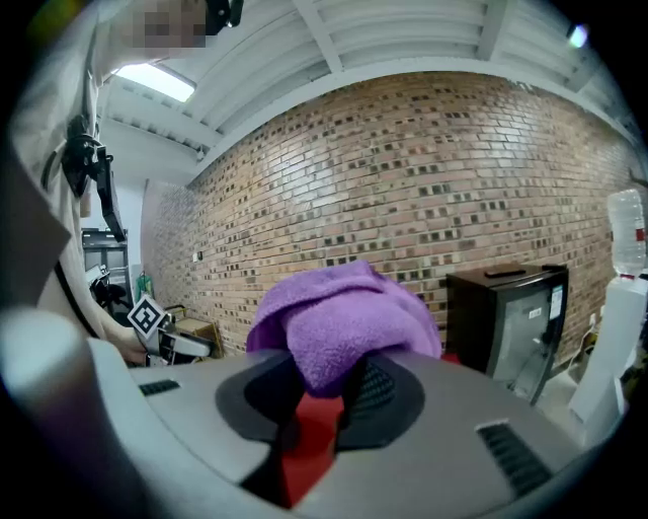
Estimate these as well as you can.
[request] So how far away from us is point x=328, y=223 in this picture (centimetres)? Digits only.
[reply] 89.3
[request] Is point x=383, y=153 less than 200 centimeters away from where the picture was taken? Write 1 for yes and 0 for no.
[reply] 1
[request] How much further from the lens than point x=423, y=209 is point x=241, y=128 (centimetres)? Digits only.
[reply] 50.7
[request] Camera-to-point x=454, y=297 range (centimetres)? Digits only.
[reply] 56.3
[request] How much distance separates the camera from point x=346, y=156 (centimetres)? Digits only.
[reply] 83.4
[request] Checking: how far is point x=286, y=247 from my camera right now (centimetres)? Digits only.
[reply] 101.1
